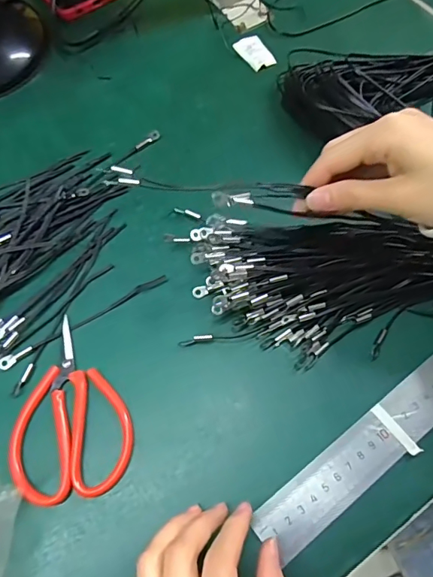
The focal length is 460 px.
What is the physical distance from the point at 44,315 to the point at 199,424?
13.2 centimetres

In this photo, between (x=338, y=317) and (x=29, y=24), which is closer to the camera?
(x=338, y=317)

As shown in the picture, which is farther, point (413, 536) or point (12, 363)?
point (413, 536)

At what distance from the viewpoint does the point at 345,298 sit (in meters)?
0.319

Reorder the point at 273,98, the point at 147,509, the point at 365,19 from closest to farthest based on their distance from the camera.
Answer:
the point at 147,509 → the point at 273,98 → the point at 365,19

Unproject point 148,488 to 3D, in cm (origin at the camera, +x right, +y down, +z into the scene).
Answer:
(-4.2, 12.3, 28.1)

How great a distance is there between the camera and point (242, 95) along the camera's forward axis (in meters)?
0.405

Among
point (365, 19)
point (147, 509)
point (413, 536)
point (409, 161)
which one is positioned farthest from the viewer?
point (365, 19)

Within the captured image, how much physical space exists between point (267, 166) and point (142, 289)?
0.142 meters

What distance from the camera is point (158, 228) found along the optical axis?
35.3cm

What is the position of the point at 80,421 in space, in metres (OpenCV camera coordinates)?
(-0.087, 0.085, 0.293)

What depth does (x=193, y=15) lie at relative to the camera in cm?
44.4

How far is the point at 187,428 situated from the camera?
0.965 feet

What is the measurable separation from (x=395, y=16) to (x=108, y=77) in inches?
11.31

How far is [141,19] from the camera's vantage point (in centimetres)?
44.4

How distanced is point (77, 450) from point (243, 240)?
0.577 feet

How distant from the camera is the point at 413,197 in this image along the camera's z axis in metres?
0.246

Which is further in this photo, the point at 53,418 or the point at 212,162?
the point at 212,162

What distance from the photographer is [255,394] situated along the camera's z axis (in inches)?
12.00

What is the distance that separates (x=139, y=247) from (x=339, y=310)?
15.4 centimetres

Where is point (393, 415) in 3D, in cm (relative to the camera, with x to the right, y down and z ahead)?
(11.4, 8.2, 29.4)

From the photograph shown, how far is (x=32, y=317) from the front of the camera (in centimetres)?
32.0

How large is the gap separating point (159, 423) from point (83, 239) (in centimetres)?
15.0
